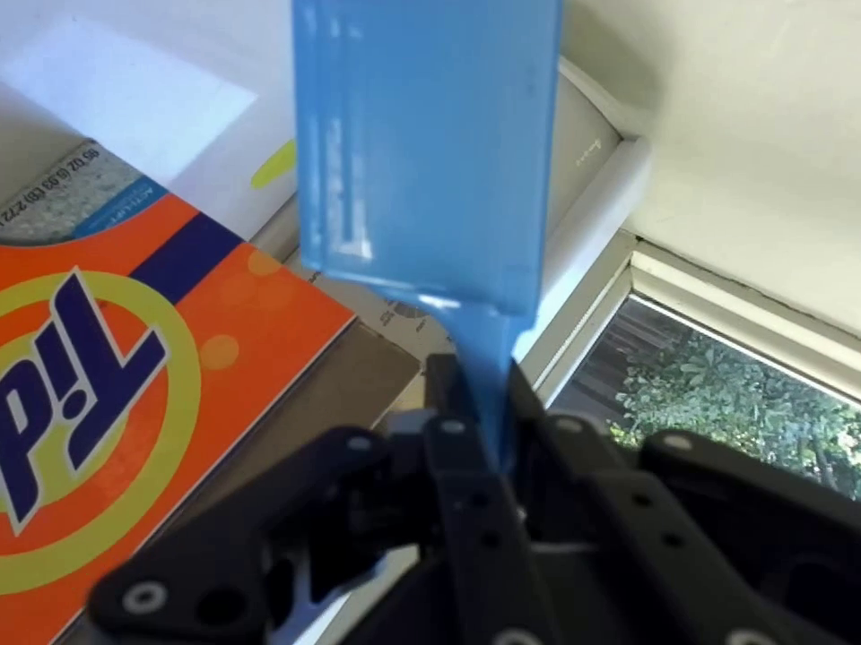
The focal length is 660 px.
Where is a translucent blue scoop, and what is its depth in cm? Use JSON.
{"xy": [425, 152], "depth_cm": 14.3}
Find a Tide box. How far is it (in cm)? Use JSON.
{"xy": [40, 430], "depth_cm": 25.5}
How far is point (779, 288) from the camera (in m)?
0.741
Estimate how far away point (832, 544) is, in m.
0.097
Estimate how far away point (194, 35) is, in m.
0.358
